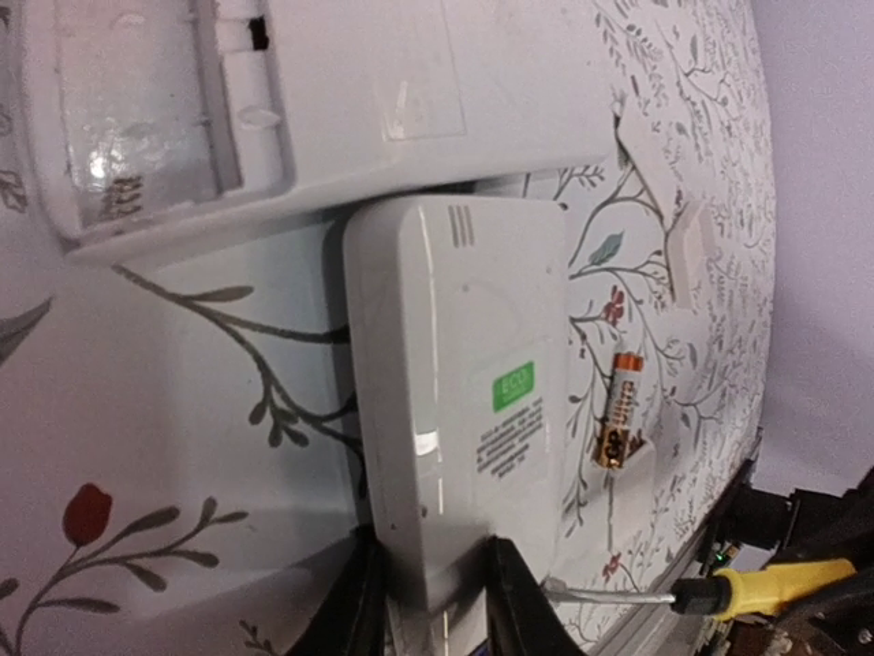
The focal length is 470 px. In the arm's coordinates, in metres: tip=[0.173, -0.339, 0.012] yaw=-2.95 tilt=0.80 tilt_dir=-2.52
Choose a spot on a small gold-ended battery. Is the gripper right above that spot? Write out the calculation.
Small gold-ended battery: pixel (615, 440)
Going straight down, the gripper lands at: (435, 557)
Gap right in the picture ≈ 0.092 m
Gap up in the picture ≈ 0.000 m
Picture right, in the arm's axes = (cos(yaw), sin(yaw)) = (cos(-2.95), sin(-2.95)) = (-0.982, -0.190)
Picture up, in the arm's axes = (-sin(yaw), cos(yaw)) = (0.190, -0.982)
Move = gap right × picture right + gap up × picture up = 0.092 × (-0.982, -0.190) + 0.000 × (0.190, -0.982) = (-0.090, -0.017) m
Goal = tip + move = (0.173, -0.339) + (-0.090, -0.017) = (0.083, -0.356) m
Length of the move = √((-0.090)² + (-0.017)²) = 0.092 m
Lined up (within 0.02 m)? 0.092 ≥ 0.02, so no
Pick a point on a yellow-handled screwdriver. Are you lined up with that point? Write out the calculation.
Yellow-handled screwdriver: pixel (727, 595)
Going straight down, the gripper lands at: (435, 557)
Gap right in the picture ≈ 0.081 m
Gap up in the picture ≈ -0.041 m
Picture right, in the arm's axes = (cos(yaw), sin(yaw)) = (cos(-2.95), sin(-2.95)) = (-0.982, -0.190)
Picture up, in the arm's axes = (-sin(yaw), cos(yaw)) = (0.190, -0.982)
Move = gap right × picture right + gap up × picture up = 0.081 × (-0.982, -0.190) + (-0.041) × (0.190, -0.982) = (-0.087, 0.025) m
Goal = tip + move = (0.173, -0.339) + (-0.087, 0.025) = (0.086, -0.314) m
Length of the move = √((-0.087)² + 0.025²) = 0.091 m
Lined up (within 0.02 m)? 0.091 ≥ 0.02, so no
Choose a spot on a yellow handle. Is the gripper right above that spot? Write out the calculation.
Yellow handle: pixel (766, 591)
Going straight down, the gripper lands at: (435, 557)
Gap right in the picture ≈ 0.094 m
Gap up in the picture ≈ -0.045 m
Picture right, in the arm's axes = (cos(yaw), sin(yaw)) = (cos(-2.95), sin(-2.95)) = (-0.982, -0.190)
Picture up, in the arm's axes = (-sin(yaw), cos(yaw)) = (0.190, -0.982)
Move = gap right × picture right + gap up × picture up = 0.094 × (-0.982, -0.190) + (-0.045) × (0.190, -0.982) = (-0.101, 0.026) m
Goal = tip + move = (0.173, -0.339) + (-0.101, 0.026) = (0.072, -0.313) m
Length of the move = √((-0.101)² + 0.026²) = 0.104 m
Lined up (within 0.02 m)? 0.104 ≥ 0.02, so no
